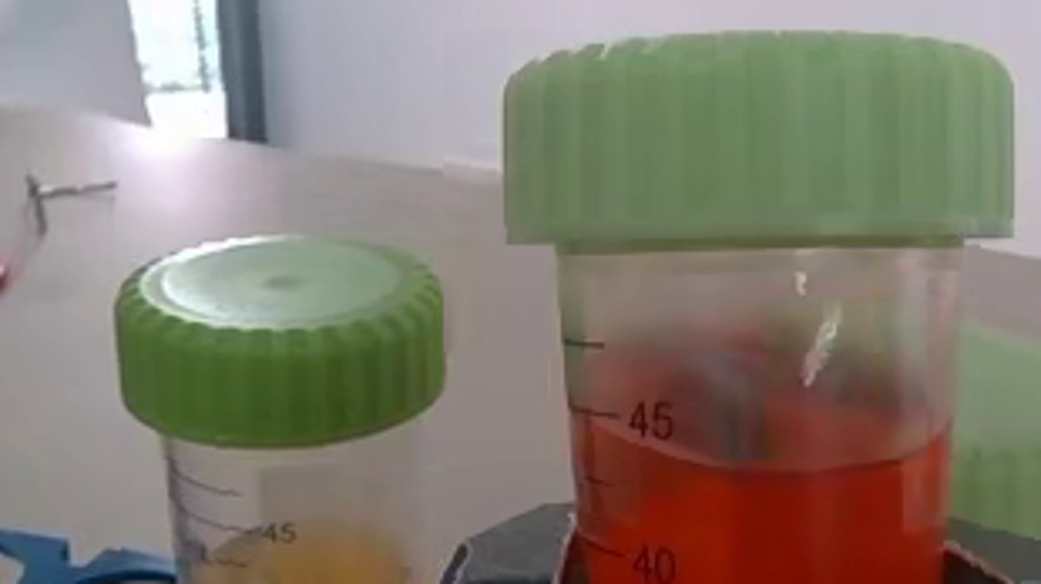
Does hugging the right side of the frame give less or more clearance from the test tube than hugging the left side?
Less
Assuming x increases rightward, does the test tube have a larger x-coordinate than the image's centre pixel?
Yes
